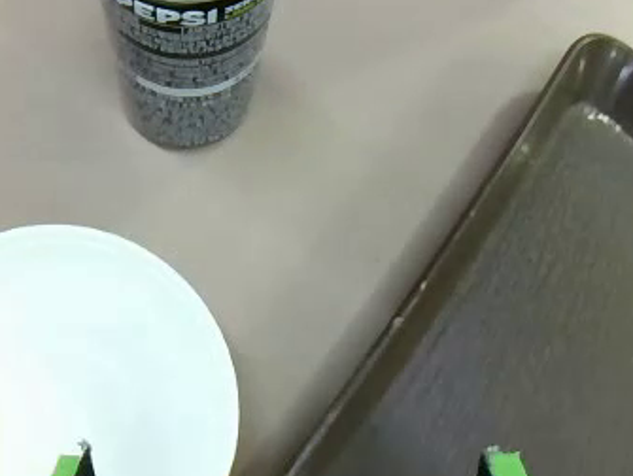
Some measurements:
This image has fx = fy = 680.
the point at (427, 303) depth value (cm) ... 26
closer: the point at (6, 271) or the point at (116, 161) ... point at (6, 271)
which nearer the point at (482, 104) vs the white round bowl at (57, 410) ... white round bowl at (57, 410)
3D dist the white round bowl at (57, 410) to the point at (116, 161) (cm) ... 11
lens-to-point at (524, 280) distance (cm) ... 27
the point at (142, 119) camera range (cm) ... 24
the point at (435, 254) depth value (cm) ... 27
